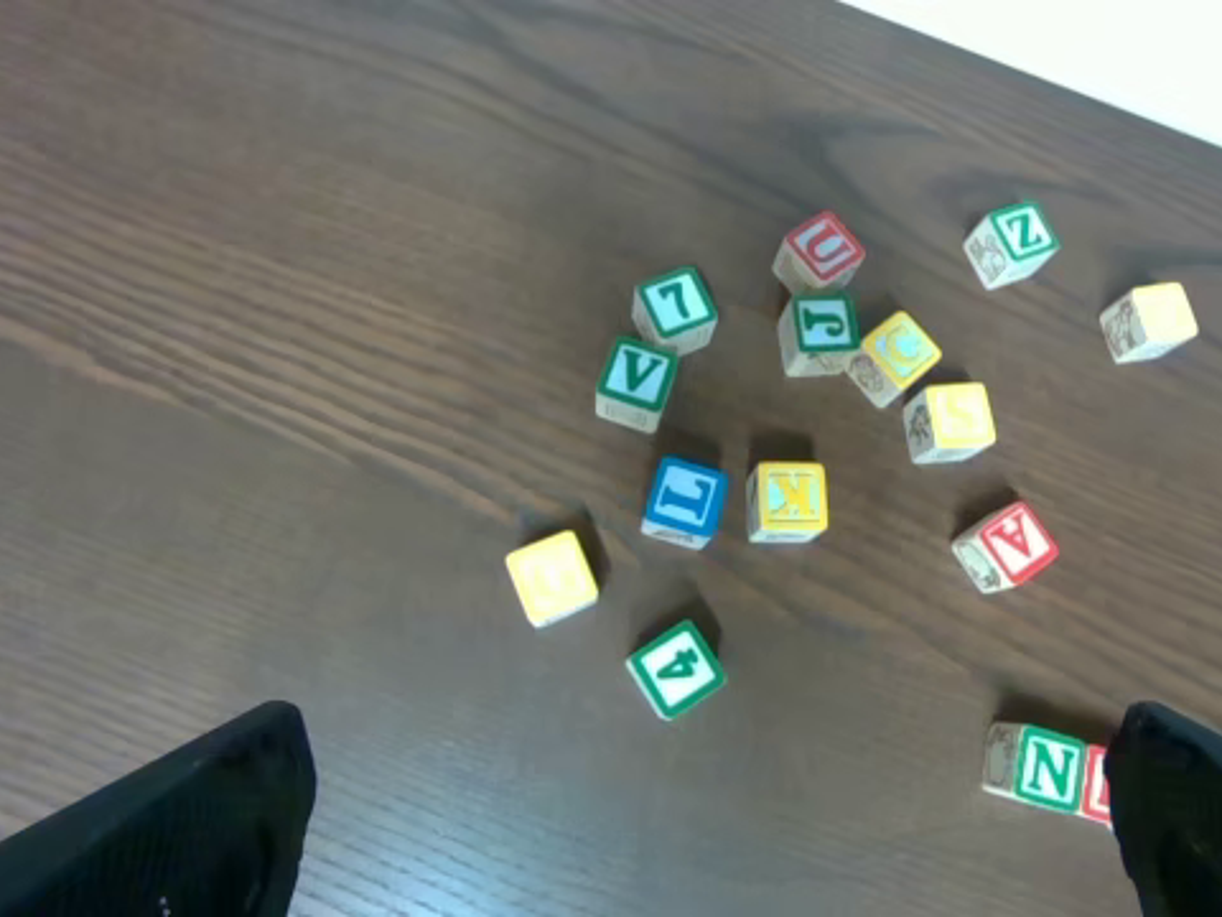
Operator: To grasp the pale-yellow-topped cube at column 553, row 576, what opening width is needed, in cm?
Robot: approx. 3.0 cm
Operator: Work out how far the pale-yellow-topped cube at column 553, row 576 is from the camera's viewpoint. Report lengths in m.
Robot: approx. 0.340 m
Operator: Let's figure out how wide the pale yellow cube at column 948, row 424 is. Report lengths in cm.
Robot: approx. 4.0 cm
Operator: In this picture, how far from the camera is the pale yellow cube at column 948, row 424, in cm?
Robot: approx. 38.2 cm
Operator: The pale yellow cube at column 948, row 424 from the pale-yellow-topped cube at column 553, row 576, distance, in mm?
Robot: approx. 191 mm
